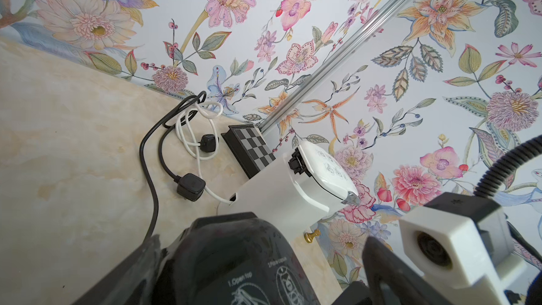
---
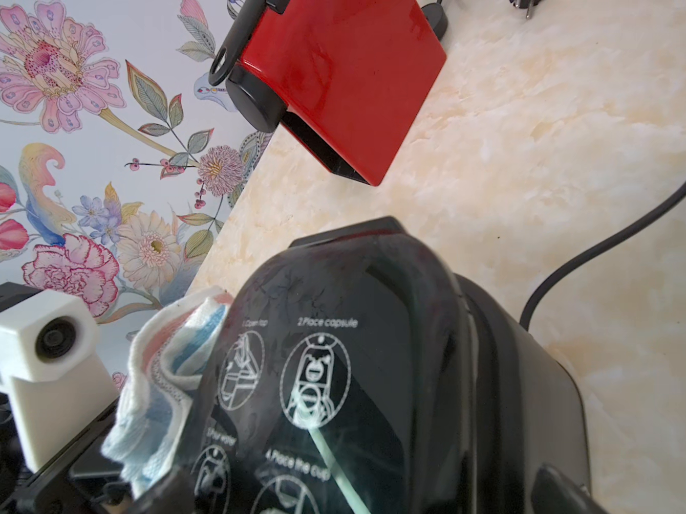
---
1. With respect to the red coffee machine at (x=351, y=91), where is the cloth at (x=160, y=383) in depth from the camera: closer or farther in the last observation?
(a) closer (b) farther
a
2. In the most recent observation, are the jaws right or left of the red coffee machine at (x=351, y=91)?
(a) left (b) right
b
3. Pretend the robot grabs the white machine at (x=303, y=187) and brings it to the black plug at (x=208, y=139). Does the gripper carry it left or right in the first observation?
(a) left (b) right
a
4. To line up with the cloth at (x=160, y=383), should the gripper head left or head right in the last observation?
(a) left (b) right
a
